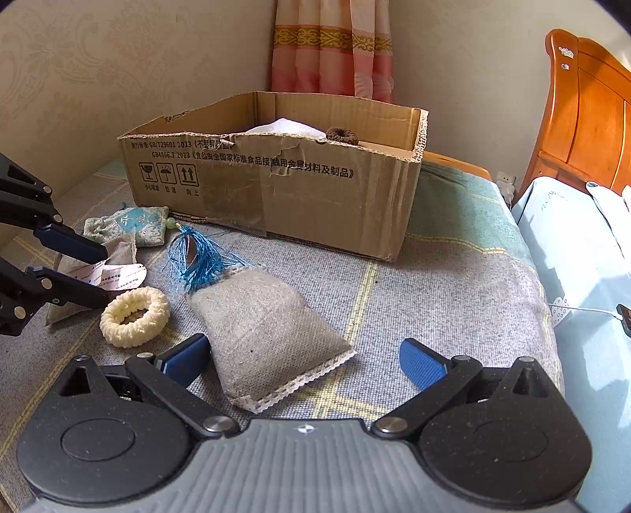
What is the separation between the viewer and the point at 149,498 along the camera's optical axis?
0.031 metres

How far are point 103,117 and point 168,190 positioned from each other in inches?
11.19

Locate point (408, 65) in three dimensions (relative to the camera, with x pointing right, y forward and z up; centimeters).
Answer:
(38.6, 86.0, 77.7)

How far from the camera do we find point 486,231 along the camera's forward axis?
0.236 m

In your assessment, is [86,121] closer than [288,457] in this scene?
No

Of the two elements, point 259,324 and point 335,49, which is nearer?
point 259,324

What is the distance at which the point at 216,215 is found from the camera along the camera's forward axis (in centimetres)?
22.2

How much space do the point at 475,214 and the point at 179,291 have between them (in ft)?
0.909

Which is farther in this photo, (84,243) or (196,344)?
(84,243)

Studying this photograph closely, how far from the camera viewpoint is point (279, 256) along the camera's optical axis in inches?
8.10

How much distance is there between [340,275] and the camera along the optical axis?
0.195 m

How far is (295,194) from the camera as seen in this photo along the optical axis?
18.5cm

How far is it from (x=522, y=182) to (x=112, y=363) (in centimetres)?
127.1

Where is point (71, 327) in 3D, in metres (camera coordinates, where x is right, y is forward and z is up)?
(-0.160, 0.151, -0.038)

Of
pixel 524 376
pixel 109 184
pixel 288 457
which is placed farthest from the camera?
pixel 109 184

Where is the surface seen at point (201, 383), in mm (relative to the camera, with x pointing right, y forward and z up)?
(-52, 133, -56)

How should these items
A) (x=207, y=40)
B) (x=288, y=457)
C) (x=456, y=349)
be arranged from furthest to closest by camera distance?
(x=207, y=40) > (x=456, y=349) > (x=288, y=457)

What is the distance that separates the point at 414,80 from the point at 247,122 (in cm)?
87.3

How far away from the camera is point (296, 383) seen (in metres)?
0.131

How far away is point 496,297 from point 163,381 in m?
0.199

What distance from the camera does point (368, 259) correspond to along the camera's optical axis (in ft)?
0.665

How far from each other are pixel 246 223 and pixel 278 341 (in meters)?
0.112

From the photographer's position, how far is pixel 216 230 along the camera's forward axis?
0.228 meters
